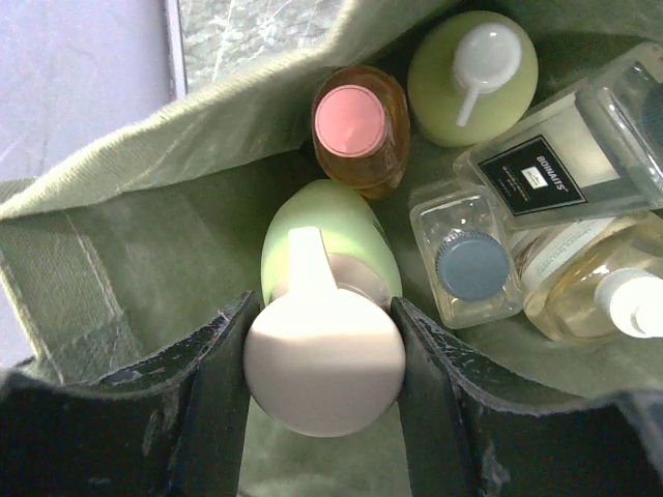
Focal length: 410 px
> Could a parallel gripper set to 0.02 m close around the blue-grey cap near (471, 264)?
no
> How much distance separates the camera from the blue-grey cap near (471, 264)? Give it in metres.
Around 0.199 m.
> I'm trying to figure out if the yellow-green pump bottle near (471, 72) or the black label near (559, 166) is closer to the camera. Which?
The yellow-green pump bottle, by the look of it.
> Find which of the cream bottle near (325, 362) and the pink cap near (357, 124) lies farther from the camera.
It's the pink cap.
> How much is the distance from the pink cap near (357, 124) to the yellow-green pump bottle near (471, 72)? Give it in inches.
Around 2.6 in.
